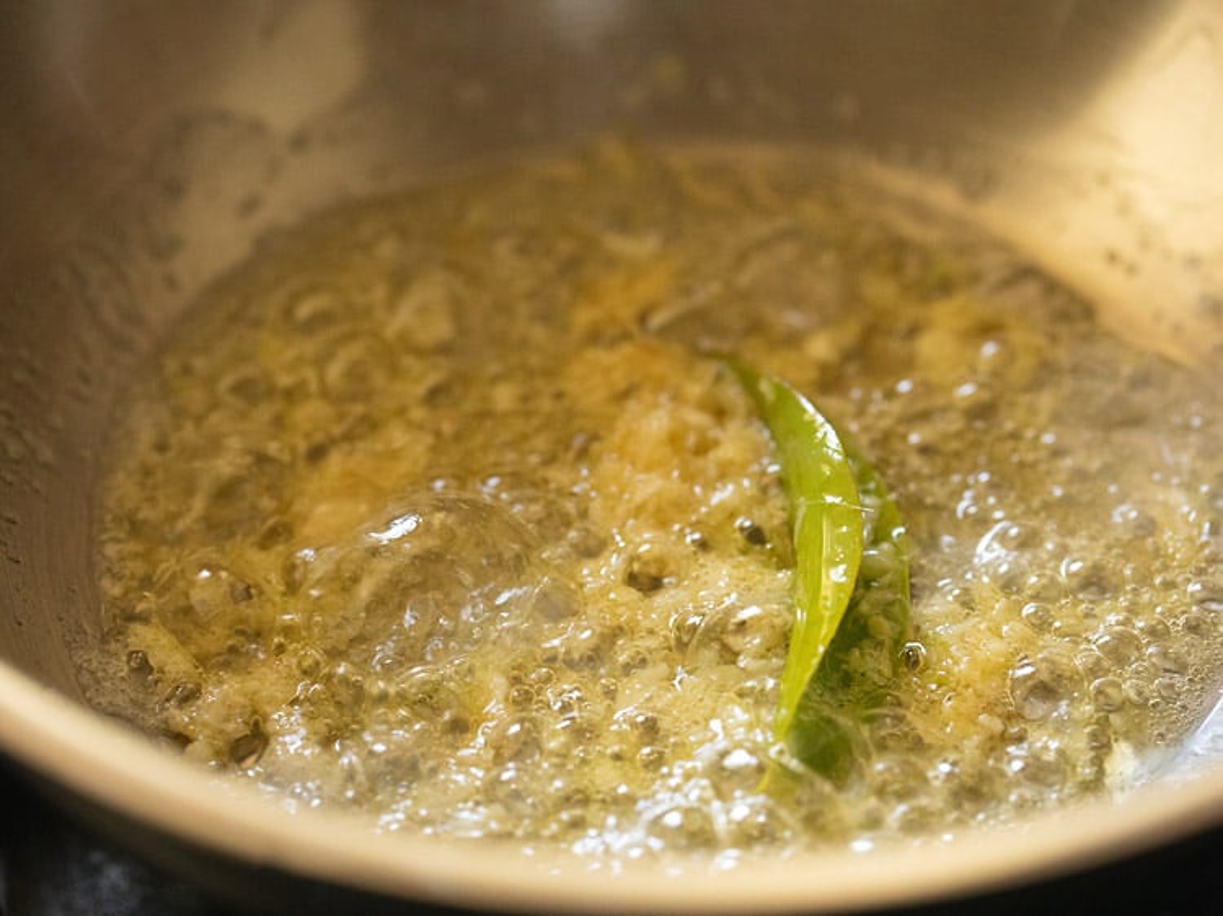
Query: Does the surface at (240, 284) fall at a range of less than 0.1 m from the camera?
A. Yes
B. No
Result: B
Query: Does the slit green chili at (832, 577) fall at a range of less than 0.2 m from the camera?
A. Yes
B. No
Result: B
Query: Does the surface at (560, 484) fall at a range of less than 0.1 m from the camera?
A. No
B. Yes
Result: A
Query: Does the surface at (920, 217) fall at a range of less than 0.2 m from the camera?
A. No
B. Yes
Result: A
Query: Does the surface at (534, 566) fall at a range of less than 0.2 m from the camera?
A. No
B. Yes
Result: A
